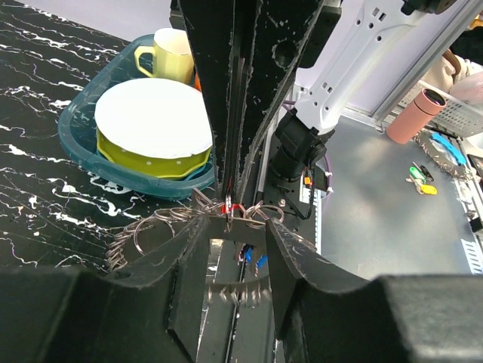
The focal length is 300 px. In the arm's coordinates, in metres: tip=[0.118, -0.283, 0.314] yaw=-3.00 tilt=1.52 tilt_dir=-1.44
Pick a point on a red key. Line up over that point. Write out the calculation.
Red key: pixel (224, 209)
Spot straight below the gripper: (235, 228)
Gap right in the picture ≈ -0.007 m
Gap up in the picture ≈ 0.006 m
Picture right, in the arm's axes = (cos(yaw), sin(yaw)) = (cos(-3.00), sin(-3.00)) = (-0.990, -0.141)
Picture up, in the arm's axes = (-sin(yaw), cos(yaw)) = (0.141, -0.990)
Move = gap right × picture right + gap up × picture up = -0.007 × (-0.990, -0.141) + 0.006 × (0.141, -0.990) = (0.008, -0.005) m
Target = tip + move = (0.118, -0.283) + (0.008, -0.005) = (0.126, -0.288) m
Length of the move = √(0.008² + (-0.005)²) = 0.009 m
Lined up already (within 0.02 m)? 0.009 < 0.02, so yes
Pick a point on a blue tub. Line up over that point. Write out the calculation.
Blue tub: pixel (76, 144)
Spot straight below the gripper: (235, 228)
Gap right in the picture ≈ -0.179 m
Gap up in the picture ≈ 0.212 m
Picture right, in the arm's axes = (cos(yaw), sin(yaw)) = (cos(-3.00), sin(-3.00)) = (-0.990, -0.141)
Picture up, in the arm's axes = (-sin(yaw), cos(yaw)) = (0.141, -0.990)
Move = gap right × picture right + gap up × picture up = -0.179 × (-0.990, -0.141) + 0.212 × (0.141, -0.990) = (0.207, -0.185) m
Target = tip + move = (0.118, -0.283) + (0.207, -0.185) = (0.325, -0.468) m
Length of the move = √(0.207² + (-0.185)²) = 0.278 m
Lined up already (within 0.02 m)? 0.278 ≥ 0.02, so no
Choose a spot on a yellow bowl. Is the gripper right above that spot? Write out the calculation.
Yellow bowl: pixel (144, 162)
Spot straight below the gripper: (235, 228)
Gap right in the picture ≈ -0.088 m
Gap up in the picture ≈ 0.220 m
Picture right, in the arm's axes = (cos(yaw), sin(yaw)) = (cos(-3.00), sin(-3.00)) = (-0.990, -0.141)
Picture up, in the arm's axes = (-sin(yaw), cos(yaw)) = (0.141, -0.990)
Move = gap right × picture right + gap up × picture up = -0.088 × (-0.990, -0.141) + 0.220 × (0.141, -0.990) = (0.118, -0.205) m
Target = tip + move = (0.118, -0.283) + (0.118, -0.205) = (0.236, -0.488) m
Length of the move = √(0.118² + (-0.205)²) = 0.237 m
Lined up (within 0.02 m)? 0.237 ≥ 0.02, so no
